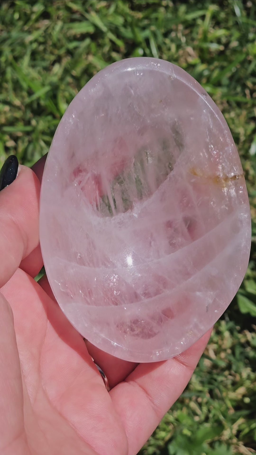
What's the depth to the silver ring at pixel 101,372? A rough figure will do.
Roughly 23 cm from the viewpoint.
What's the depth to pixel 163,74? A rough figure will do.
Roughly 21 cm from the viewpoint.
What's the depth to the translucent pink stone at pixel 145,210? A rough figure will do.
Roughly 23 cm from the viewpoint.
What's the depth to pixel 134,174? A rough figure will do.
Roughly 23 cm from the viewpoint.
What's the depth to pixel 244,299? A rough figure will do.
Roughly 26 cm from the viewpoint.
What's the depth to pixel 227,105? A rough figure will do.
Roughly 29 cm from the viewpoint.
